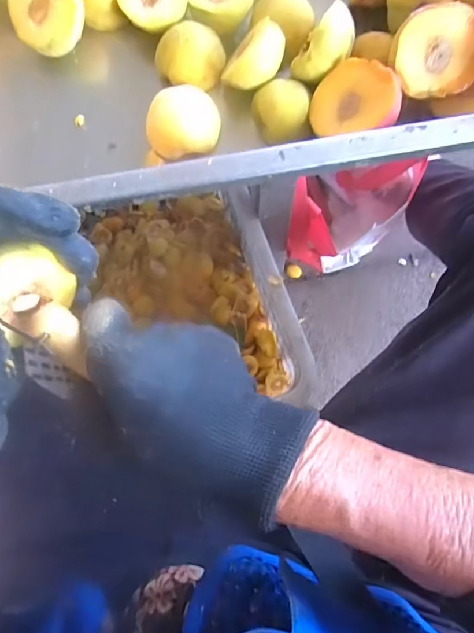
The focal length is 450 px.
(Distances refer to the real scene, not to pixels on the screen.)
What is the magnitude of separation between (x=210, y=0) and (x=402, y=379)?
0.366m

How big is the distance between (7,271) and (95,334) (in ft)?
0.162

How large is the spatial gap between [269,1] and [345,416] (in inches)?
14.04

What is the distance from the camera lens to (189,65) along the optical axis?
1.263ft

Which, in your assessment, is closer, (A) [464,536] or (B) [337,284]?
(A) [464,536]

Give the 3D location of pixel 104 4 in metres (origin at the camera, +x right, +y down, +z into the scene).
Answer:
(-0.118, -0.278, 0.402)

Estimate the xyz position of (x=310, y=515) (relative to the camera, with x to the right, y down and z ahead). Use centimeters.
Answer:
(3.3, 8.9, 20.2)

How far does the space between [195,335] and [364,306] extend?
0.596 meters

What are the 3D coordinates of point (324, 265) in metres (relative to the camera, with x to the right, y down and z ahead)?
(0.154, -0.090, 0.791)

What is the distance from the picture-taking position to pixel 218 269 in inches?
27.07

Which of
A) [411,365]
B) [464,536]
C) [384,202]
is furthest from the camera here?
[384,202]

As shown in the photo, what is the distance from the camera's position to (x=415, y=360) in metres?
0.380

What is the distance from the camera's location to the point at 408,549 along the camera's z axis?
0.202 meters

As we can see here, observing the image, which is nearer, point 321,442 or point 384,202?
point 321,442

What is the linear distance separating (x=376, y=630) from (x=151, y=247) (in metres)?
0.580

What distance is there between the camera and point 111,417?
20.9 centimetres

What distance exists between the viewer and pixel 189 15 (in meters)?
0.398

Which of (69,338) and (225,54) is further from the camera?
(225,54)

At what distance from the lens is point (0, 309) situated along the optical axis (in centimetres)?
21.7

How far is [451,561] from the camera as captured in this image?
19.9cm

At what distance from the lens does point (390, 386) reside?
0.383 m

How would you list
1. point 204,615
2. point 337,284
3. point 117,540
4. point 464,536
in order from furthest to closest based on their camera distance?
point 337,284 > point 117,540 > point 204,615 > point 464,536

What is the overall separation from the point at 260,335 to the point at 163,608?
15.66 inches
